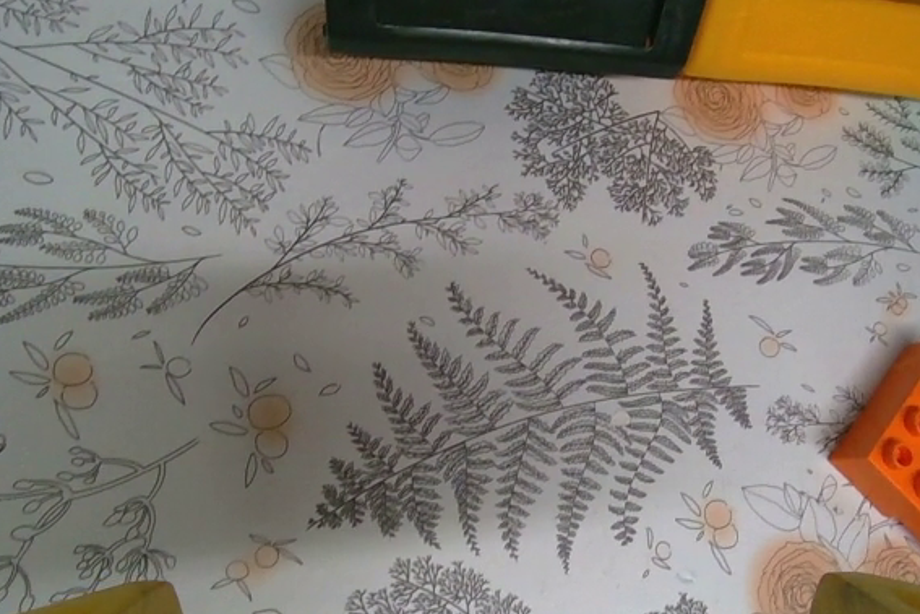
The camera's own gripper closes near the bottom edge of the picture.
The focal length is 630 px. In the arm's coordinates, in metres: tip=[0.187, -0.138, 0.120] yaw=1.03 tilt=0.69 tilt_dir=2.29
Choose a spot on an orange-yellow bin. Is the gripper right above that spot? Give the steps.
Orange-yellow bin: at (844, 33)
Spot straight below the gripper: (410, 554)
Error right in the image ≈ 0.145 m
Error up in the image ≈ 0.174 m
Image right, in the arm's axes = (cos(yaw), sin(yaw)) = (cos(1.03), sin(1.03)) = (0.515, 0.857)
Image up, in the arm's axes = (-sin(yaw), cos(yaw)) = (-0.857, 0.515)
Move = error right × image right + error up × image up = 0.145 × (0.515, 0.857) + 0.174 × (-0.857, 0.515) = (-0.074, 0.214) m
Goal = tip + move = (0.187, -0.138) + (-0.074, 0.214) = (0.113, 0.076) m
Distance to move = √((-0.074)² + 0.214²) = 0.226 m
Lined up (within 0.02 m)? 0.226 ≥ 0.02, so no
